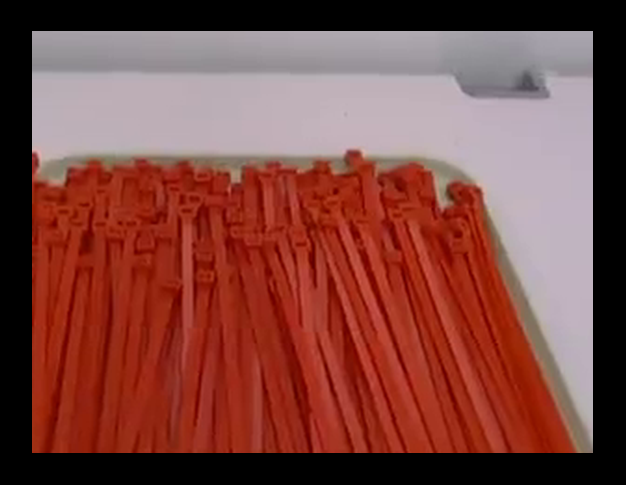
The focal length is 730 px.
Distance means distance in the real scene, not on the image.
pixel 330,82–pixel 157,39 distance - 129 mm
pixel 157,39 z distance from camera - 528 mm
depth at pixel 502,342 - 357 mm
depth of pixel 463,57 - 579 mm
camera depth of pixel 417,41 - 564 mm
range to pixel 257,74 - 535 mm
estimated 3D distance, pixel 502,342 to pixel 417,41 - 287 mm
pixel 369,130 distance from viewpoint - 496 mm
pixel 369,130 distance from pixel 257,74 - 99 mm
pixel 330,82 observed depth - 537 mm
